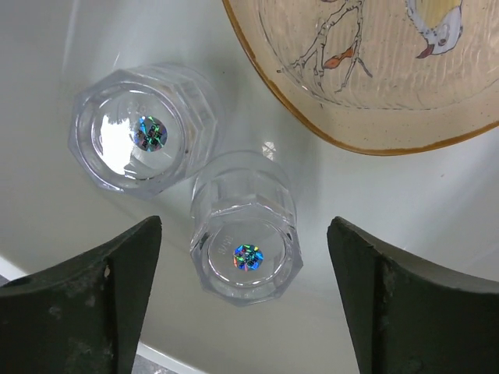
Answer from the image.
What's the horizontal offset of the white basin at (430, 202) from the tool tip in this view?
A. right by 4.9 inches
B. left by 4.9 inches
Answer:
A
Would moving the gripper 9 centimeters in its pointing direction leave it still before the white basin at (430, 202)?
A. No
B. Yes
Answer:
A
